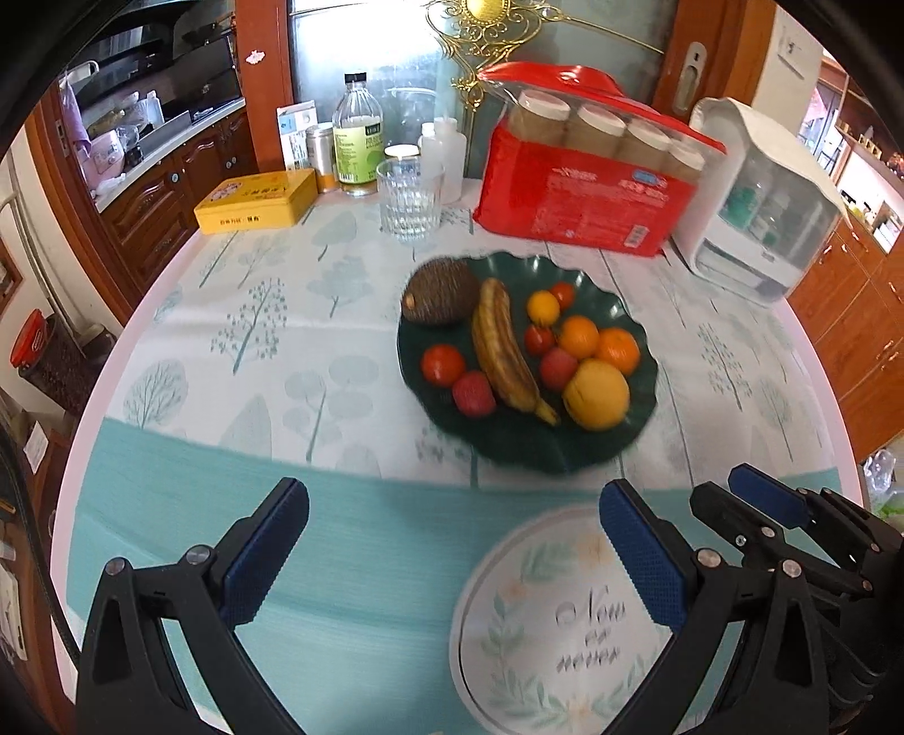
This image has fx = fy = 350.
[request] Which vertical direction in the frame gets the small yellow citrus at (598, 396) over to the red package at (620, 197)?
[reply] up
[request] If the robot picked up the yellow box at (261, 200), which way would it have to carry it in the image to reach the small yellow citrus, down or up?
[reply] down
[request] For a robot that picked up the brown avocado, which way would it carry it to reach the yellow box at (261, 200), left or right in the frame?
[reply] left
